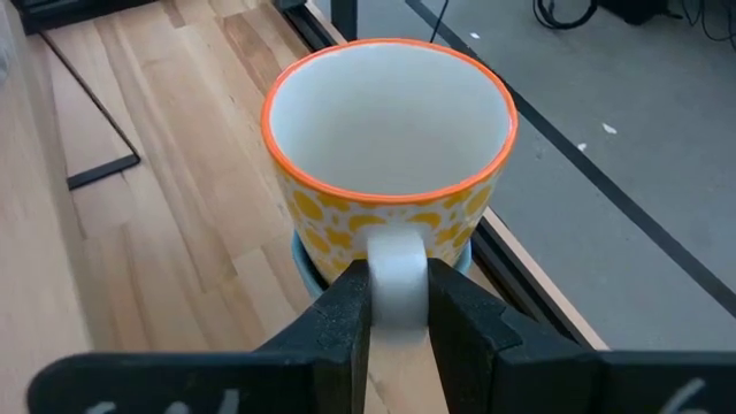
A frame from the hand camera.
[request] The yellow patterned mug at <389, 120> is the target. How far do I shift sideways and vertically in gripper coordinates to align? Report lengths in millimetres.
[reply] left by 1 millimetre, up by 34 millimetres
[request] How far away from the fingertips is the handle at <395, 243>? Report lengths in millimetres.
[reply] 8 millimetres
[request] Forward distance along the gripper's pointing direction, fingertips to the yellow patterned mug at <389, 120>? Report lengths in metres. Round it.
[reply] 0.07 metres
